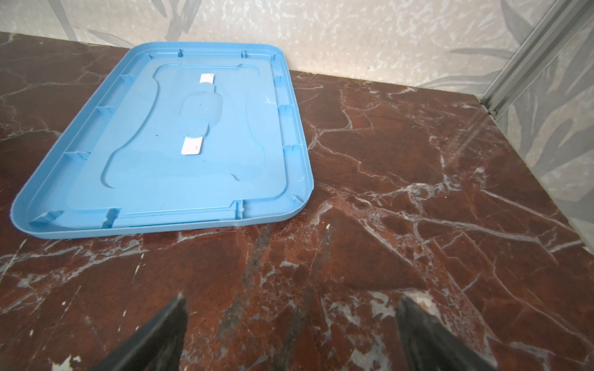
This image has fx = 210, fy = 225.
- how far the point at (170, 206) from the point at (389, 154)
I need it in cm. Reply in plain English.
- That's roughly 24.3cm.
- Which one is farther, camera-wise: the point at (389, 154) or the point at (193, 237)? Reply in plain English.
- My answer is the point at (389, 154).
- The point at (49, 149) is how far from the camera (cm)? Reply in plain English.
- It's 22.5cm away.
- So how far away from us is the point at (170, 206) in this picture (cm)? Reply in plain English.
- The depth is 18.7cm.
- Report the depth value at the point at (364, 248). I need it in cm. Reply in plain English.
- Around 18.1cm.
- the point at (235, 218) further than 8cm from cam
(Y/N)
- Y
- Give me the range from the camera to the point at (299, 218). I need it in cm. Reply in plain English.
- 19.4cm from the camera.
- How far is the point at (49, 149) located from the point at (235, 218) (cm)? Reply in plain English.
- approx 22.6cm
